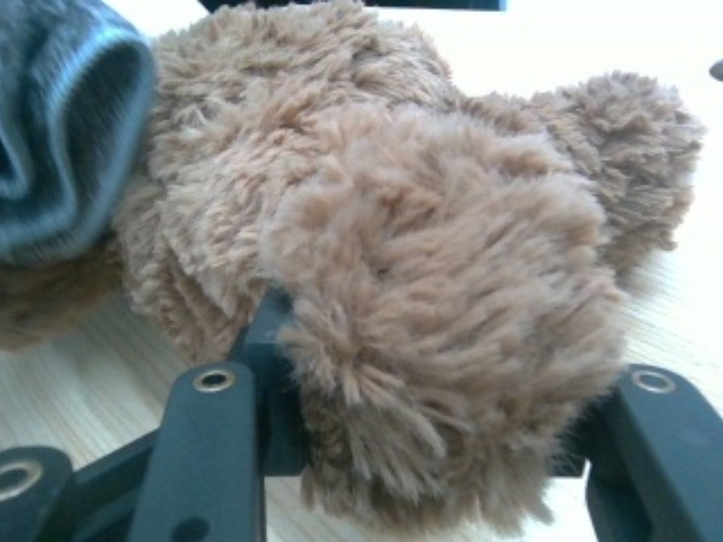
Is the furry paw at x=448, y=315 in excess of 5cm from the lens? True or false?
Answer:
True.
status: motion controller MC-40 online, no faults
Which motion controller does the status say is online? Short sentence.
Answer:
The motion controller online is MC-40.
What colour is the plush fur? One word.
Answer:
Brown
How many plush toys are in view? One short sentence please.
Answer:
There is one plush toy in view.
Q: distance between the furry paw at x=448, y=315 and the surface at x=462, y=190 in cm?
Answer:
2.1
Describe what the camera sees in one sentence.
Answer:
A fluffy brown plush toy lies on a light wood-grain surface with part of it between the dark gripper jaws, and a blue-grey fabric is at the left.
